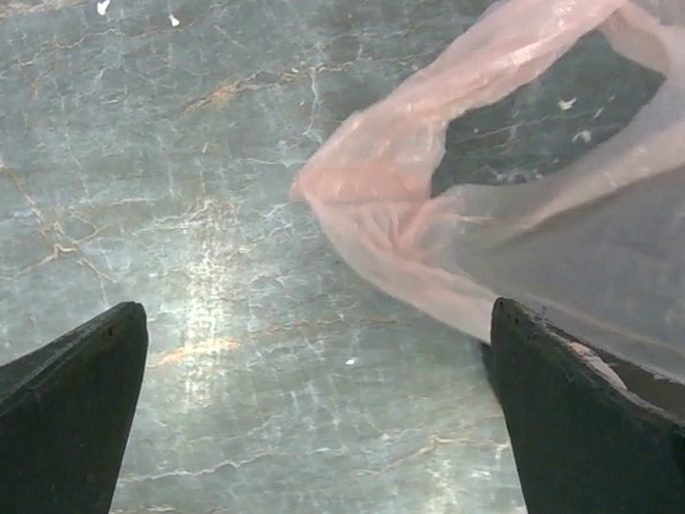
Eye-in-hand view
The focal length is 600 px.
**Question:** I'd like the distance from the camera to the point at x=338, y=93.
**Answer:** Approx. 39.7 cm.

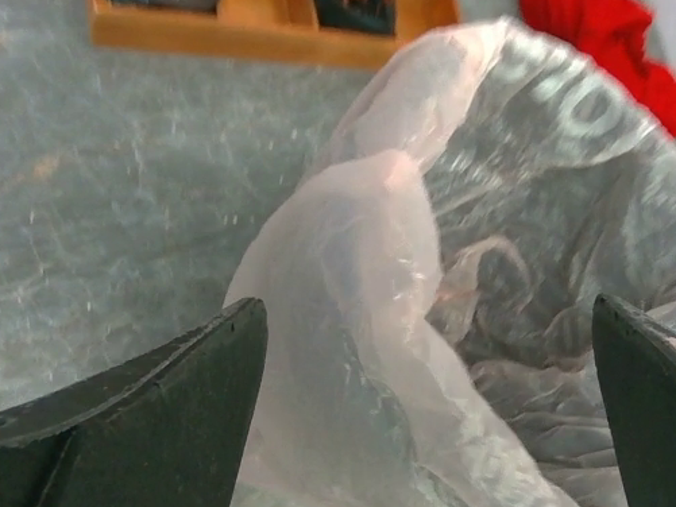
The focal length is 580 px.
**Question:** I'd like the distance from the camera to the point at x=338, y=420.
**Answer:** Approx. 20.9 cm.

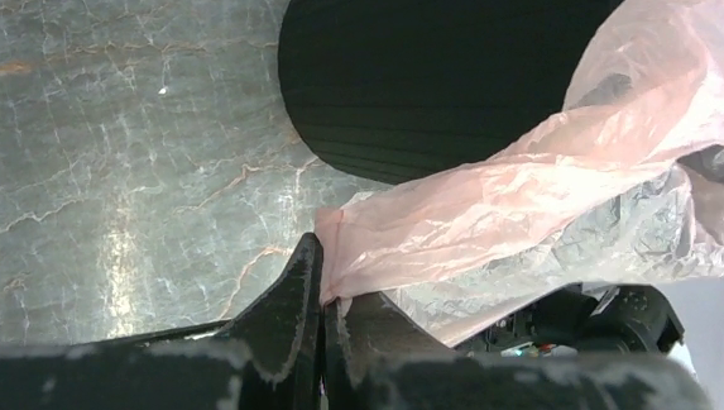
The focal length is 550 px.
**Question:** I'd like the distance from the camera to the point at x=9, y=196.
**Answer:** Approx. 29.5 cm.

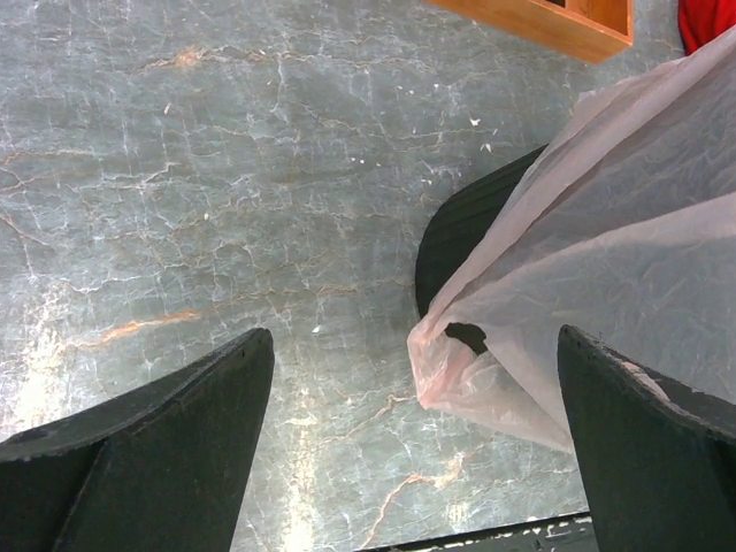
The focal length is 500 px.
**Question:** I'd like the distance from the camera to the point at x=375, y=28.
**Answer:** Approx. 39.6 cm.

